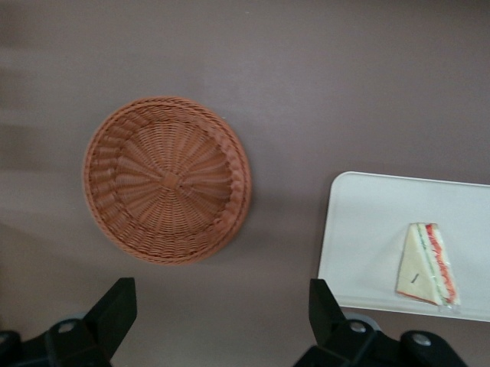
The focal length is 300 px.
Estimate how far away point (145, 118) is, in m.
0.515
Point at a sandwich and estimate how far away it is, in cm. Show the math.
Pixel: (429, 264)
Opposite edges: (425, 301), (438, 230)
Span in pixels = sqrt((438 - 425)^2 + (301 - 230)^2) = 72 px
Real span ≈ 13.2 cm
Depth = focal length * real span / span in pixels = 300 * 13.2 / 72 = 55.0 cm
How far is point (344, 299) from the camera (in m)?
0.582
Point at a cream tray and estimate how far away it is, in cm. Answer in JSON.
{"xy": [367, 229], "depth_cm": 55.7}
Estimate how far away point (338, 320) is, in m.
0.113
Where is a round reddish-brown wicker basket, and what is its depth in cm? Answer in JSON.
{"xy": [167, 180], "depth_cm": 54.5}
